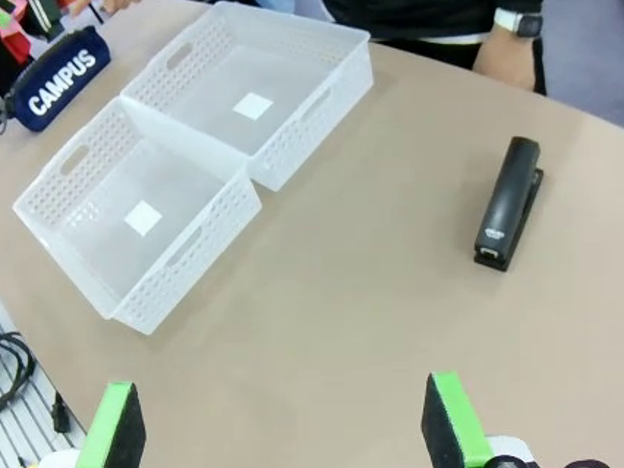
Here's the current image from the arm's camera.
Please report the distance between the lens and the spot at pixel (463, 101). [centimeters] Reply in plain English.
From where the picture was taken, the spot at pixel (463, 101) is about 58.7 cm away.
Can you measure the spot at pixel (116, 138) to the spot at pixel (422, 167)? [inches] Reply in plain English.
Taking depth into account, the spot at pixel (116, 138) and the spot at pixel (422, 167) are 16.7 in apart.
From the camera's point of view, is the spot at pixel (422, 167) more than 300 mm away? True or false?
True
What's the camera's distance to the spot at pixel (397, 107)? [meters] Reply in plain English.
The spot at pixel (397, 107) appears at a camera distance of 0.612 m.
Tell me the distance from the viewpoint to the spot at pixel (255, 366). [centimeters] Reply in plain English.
Measured from the camera, the spot at pixel (255, 366) is 49.3 cm away.
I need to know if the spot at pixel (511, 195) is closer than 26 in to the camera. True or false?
True
